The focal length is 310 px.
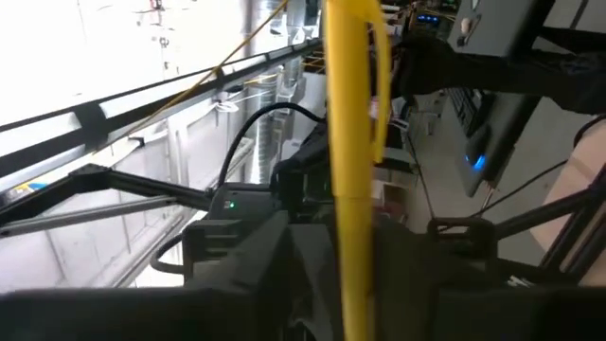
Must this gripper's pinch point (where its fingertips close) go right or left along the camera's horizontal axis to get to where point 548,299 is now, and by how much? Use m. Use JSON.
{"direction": "right", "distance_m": 0.020}

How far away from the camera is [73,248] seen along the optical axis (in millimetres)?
2246

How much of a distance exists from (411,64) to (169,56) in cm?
281.6

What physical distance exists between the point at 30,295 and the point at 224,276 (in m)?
0.032

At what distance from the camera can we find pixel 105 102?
126.5 cm

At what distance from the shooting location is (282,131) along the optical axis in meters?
5.911

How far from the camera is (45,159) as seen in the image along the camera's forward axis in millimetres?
1026

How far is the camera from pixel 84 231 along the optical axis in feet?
7.640

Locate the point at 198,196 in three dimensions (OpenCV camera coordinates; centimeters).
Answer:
(-22.1, 5.2, 66.5)

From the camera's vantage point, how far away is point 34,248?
198.1 centimetres

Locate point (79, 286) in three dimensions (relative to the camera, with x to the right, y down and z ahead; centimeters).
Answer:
(-168.6, 86.8, 230.6)

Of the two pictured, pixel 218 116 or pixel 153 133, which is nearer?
pixel 153 133

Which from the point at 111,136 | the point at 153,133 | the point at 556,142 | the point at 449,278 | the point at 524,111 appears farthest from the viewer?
the point at 153,133

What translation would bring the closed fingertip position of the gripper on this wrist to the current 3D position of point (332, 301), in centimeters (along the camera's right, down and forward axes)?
(0.2, 3.1, 0.8)

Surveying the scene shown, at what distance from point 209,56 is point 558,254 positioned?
3438 millimetres

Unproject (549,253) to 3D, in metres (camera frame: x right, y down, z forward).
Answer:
(0.511, 0.165, 0.618)

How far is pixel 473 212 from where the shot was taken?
2895 millimetres

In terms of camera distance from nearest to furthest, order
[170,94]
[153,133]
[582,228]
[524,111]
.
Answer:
[582,228]
[524,111]
[170,94]
[153,133]

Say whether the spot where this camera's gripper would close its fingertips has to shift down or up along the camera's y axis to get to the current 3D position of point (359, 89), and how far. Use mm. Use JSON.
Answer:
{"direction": "up", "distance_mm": 40}

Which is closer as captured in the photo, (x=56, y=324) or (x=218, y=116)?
(x=56, y=324)

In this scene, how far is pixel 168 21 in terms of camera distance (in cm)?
268.9

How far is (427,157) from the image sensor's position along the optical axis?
196.20 inches

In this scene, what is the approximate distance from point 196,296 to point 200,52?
11.583 ft

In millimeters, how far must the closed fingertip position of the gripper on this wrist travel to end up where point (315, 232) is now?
48

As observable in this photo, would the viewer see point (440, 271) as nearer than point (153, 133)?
Yes

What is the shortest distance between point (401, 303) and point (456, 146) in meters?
1.156

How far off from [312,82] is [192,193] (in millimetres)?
5725
